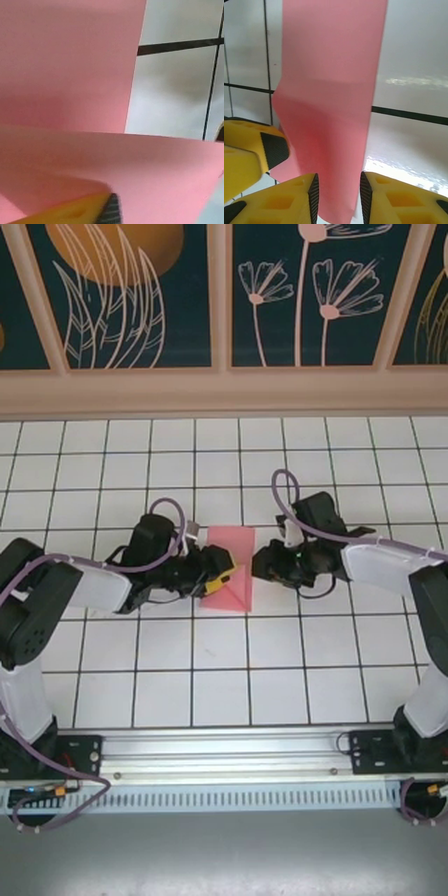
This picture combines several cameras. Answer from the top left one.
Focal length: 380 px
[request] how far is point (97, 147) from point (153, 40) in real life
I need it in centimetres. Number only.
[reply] 6.5
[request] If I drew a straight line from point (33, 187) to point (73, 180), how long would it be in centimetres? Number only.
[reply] 1.0
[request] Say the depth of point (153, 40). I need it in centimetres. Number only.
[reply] 14.9
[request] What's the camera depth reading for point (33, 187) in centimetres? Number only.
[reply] 10.2
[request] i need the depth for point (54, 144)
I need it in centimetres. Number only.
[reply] 9.7
